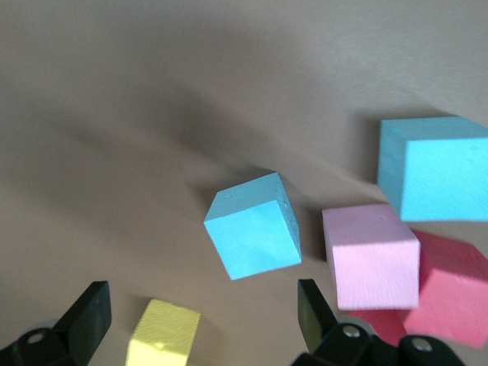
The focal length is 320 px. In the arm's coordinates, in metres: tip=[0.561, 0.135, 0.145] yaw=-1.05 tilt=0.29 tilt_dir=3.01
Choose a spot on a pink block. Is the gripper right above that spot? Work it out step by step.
Pink block: at (373, 249)
Spot straight below the gripper: (232, 201)
Offset right in the picture ≈ 0.107 m
Offset up in the picture ≈ -0.027 m
Picture right, in the arm's axes = (cos(yaw), sin(yaw)) = (cos(-1.05), sin(-1.05)) = (0.498, -0.867)
Picture up, in the arm's axes = (-sin(yaw), cos(yaw)) = (0.867, 0.498)
Move = offset right × picture right + offset up × picture up = 0.107 × (0.498, -0.867) + (-0.027) × (0.867, 0.498) = (0.030, -0.106) m
New position = tip + move = (0.561, 0.135) + (0.030, -0.106) = (0.591, 0.029) m
Length of the move = √(0.030² + (-0.106)²) = 0.110 m
Lined up (within 0.02 m)? 0.110 ≥ 0.02, so no
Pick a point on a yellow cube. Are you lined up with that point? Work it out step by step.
Yellow cube: at (162, 339)
Spot straight below the gripper: (232, 201)
Offset right in the picture ≈ -0.075 m
Offset up in the picture ≈ -0.160 m
Picture right, in the arm's axes = (cos(yaw), sin(yaw)) = (cos(-1.05), sin(-1.05)) = (0.498, -0.867)
Picture up, in the arm's axes = (-sin(yaw), cos(yaw)) = (0.867, 0.498)
Move = offset right × picture right + offset up × picture up = -0.075 × (0.498, -0.867) + (-0.160) × (0.867, 0.498) = (-0.176, -0.015) m
New position = tip + move = (0.561, 0.135) + (-0.176, -0.015) = (0.385, 0.120) m
Length of the move = √((-0.176)² + (-0.015)²) = 0.177 m
Lined up (within 0.02 m)? 0.177 ≥ 0.02, so no
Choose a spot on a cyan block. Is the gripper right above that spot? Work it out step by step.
Cyan block: at (433, 159)
Spot straight below the gripper: (232, 201)
Offset right in the picture ≈ 0.136 m
Offset up in the picture ≈ 0.044 m
Picture right, in the arm's axes = (cos(yaw), sin(yaw)) = (cos(-1.05), sin(-1.05)) = (0.498, -0.867)
Picture up, in the arm's axes = (-sin(yaw), cos(yaw)) = (0.867, 0.498)
Move = offset right × picture right + offset up × picture up = 0.136 × (0.498, -0.867) + 0.044 × (0.867, 0.498) = (0.106, -0.096) m
New position = tip + move = (0.561, 0.135) + (0.106, -0.096) = (0.667, 0.039) m
Length of the move = √(0.106² + (-0.096)²) = 0.143 m
Lined up (within 0.02 m)? 0.143 ≥ 0.02, so no
